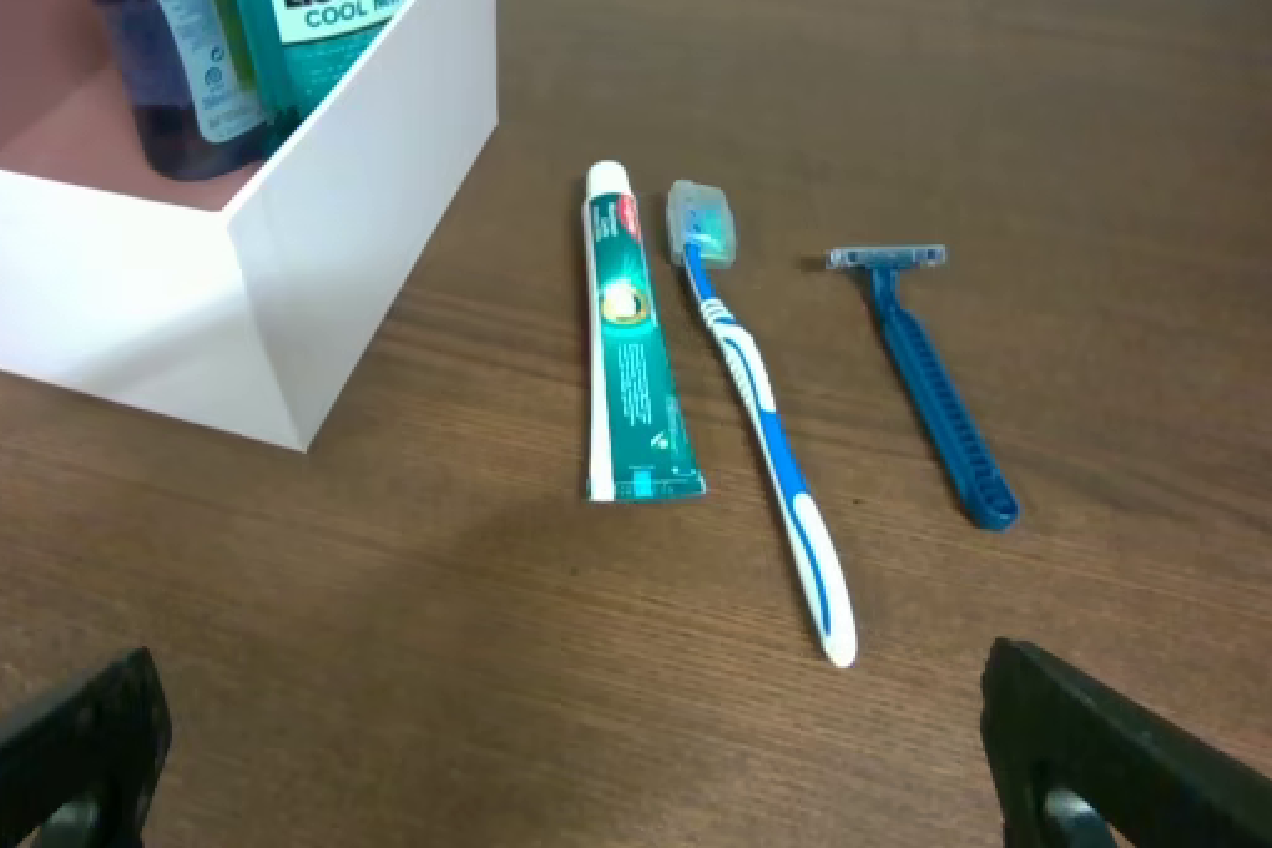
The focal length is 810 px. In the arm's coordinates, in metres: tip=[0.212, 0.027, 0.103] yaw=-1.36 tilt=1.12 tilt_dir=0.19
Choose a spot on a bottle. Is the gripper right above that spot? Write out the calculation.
Bottle: at (193, 91)
Going straight down, the gripper lands: below the image
Error right in the image ≈ -0.132 m
Error up in the image ≈ 0.241 m
Image right, in the arm's axes = (cos(yaw), sin(yaw)) = (cos(-1.36), sin(-1.36)) = (0.209, -0.978)
Image up, in the arm's axes = (-sin(yaw), cos(yaw)) = (0.978, 0.209)
Move = error right · image right + error up · image up = -0.132 · (0.209, -0.978) + 0.241 · (0.978, 0.209) = (0.208, 0.179) m
New position = tip + move = (0.212, 0.027) + (0.208, 0.179) = (0.420, 0.206) m
Distance to move = √(0.208² + 0.179²) = 0.274 m
Lined up (within 0.02 m)? 0.274 ≥ 0.02, so no
